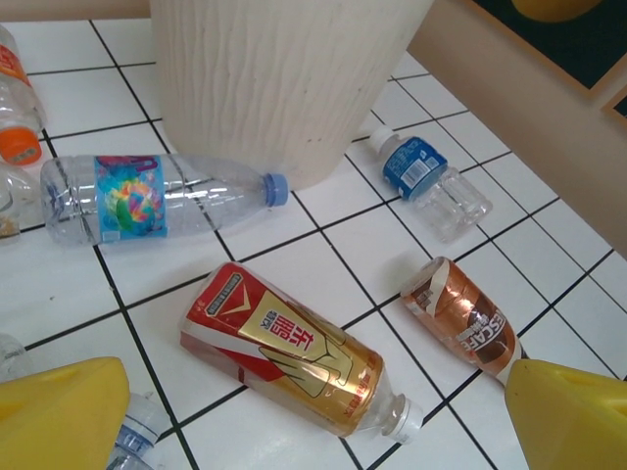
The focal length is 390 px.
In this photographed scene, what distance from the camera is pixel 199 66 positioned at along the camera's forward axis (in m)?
0.305

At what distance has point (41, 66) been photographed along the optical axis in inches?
16.71

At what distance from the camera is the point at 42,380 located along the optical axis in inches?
3.03

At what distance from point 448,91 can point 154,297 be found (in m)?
0.585

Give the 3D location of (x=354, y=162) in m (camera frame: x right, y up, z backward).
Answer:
(0.053, 0.094, -0.485)

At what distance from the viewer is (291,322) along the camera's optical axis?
268 millimetres

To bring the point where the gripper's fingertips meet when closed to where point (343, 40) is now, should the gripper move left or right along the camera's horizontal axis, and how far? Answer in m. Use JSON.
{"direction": "right", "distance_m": 0.021}

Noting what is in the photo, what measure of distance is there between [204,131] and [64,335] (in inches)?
7.97

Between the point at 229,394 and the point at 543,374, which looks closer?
the point at 543,374

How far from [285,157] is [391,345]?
201 mm

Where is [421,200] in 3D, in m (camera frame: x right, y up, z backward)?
(0.124, 0.042, -0.437)

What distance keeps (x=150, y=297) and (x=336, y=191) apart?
0.231m

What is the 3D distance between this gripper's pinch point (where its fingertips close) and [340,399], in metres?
0.177

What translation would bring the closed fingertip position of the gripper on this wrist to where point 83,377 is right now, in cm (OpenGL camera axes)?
(-4.8, 0.5, 1.5)

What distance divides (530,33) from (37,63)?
67.8cm

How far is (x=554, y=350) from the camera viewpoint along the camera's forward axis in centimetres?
40.6

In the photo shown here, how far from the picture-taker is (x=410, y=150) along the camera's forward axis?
1.416 ft

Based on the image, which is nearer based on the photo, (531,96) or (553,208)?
(553,208)

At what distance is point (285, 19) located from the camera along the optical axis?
254mm

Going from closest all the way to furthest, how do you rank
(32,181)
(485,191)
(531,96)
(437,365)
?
(32,181)
(437,365)
(485,191)
(531,96)

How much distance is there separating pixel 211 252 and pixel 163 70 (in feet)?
0.560

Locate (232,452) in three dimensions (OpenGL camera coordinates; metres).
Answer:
(-0.055, -0.151, -0.270)

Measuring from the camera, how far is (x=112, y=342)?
288 millimetres

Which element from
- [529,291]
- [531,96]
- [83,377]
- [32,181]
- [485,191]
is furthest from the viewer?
[531,96]

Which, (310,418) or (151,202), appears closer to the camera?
(310,418)

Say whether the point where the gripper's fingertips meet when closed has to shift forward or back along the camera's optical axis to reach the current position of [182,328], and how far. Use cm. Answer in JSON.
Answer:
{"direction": "forward", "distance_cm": 16.5}

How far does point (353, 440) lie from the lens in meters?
0.298
